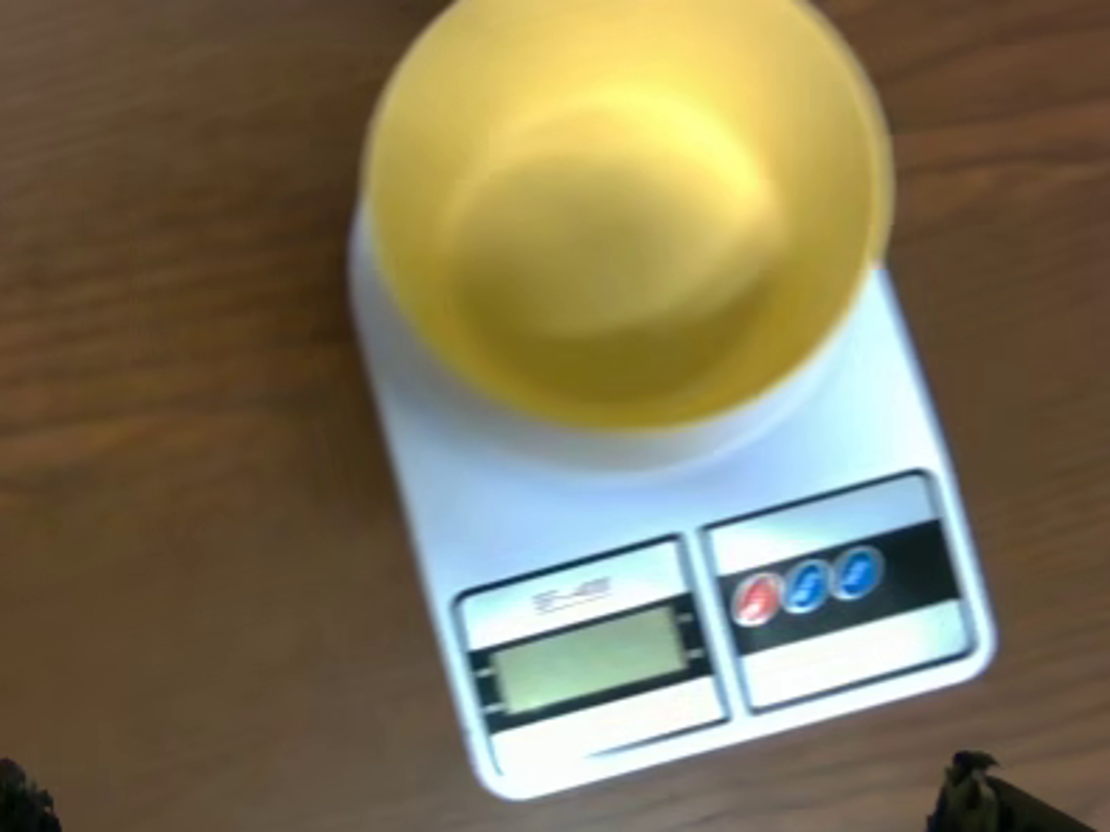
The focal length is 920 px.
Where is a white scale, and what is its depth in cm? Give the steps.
Location: (703, 586)
Opposite edges: (409, 522), (923, 388)
Apparent span = sqrt((923 - 409)^2 + (522 - 388)^2) = 531 px
Physical span: about 15.2 cm
Depth = focal length * physical span / apparent span = 920 * 15.2 / 531 = 26.3 cm
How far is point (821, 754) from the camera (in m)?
0.270
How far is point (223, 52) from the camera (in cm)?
31.0
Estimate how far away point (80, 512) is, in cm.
29.0
